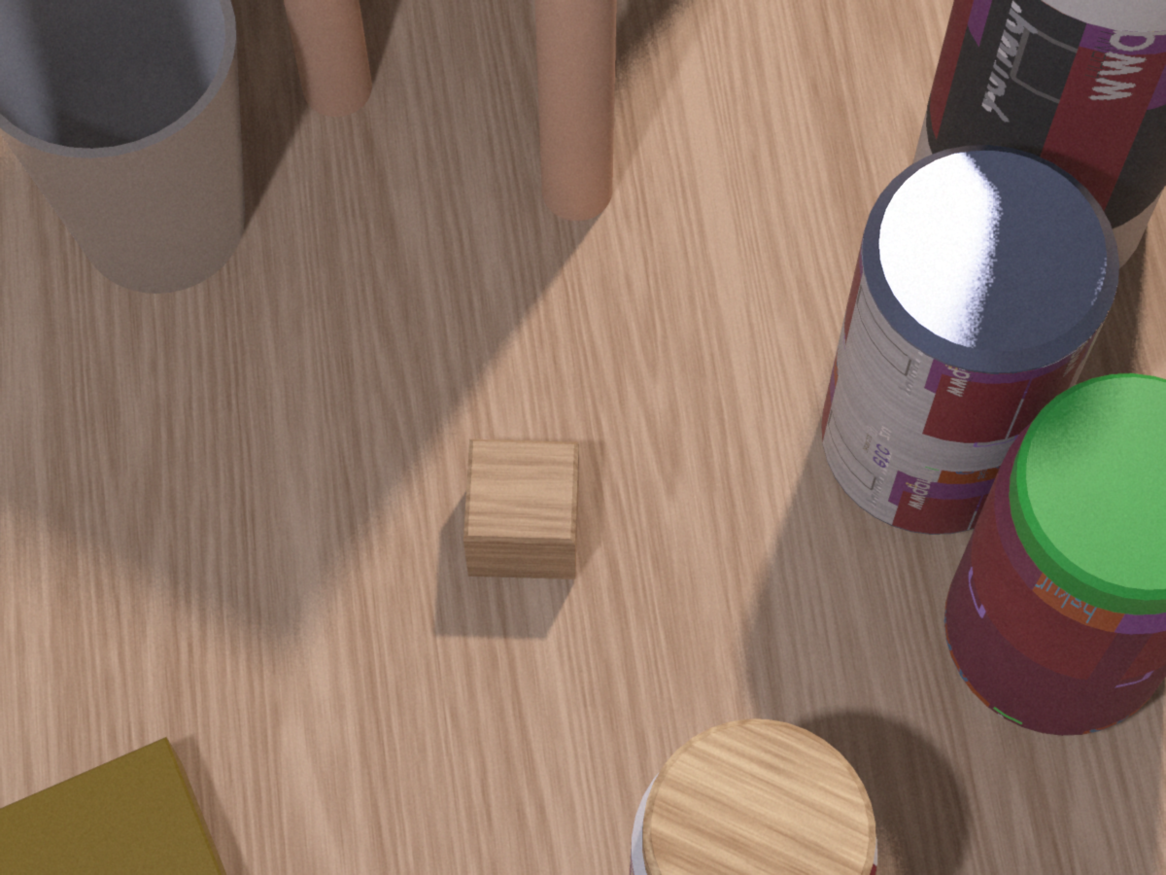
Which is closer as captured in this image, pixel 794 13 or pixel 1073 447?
pixel 1073 447

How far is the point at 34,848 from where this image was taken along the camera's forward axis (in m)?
0.630

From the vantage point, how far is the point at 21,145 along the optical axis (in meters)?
0.634

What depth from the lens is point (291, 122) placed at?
75.2cm

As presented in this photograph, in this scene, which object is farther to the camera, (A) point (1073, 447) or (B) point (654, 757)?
(B) point (654, 757)

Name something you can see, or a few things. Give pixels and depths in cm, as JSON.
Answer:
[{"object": "can", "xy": [962, 329], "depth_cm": 58.7}]

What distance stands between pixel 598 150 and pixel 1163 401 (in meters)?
0.199

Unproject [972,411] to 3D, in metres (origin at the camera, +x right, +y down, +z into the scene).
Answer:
(0.102, -0.007, 0.609)

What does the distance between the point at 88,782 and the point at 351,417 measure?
140mm

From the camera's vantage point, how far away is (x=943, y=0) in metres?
0.771

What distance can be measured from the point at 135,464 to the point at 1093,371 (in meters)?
0.294

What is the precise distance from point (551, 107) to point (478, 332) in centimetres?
8.0

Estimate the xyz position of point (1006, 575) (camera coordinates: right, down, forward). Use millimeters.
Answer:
(108, 35, 597)

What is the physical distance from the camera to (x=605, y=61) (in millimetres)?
660

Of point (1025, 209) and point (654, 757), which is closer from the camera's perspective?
point (1025, 209)

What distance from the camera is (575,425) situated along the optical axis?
71.0 cm

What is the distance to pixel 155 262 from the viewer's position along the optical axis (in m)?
0.704

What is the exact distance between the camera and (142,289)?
0.725 metres
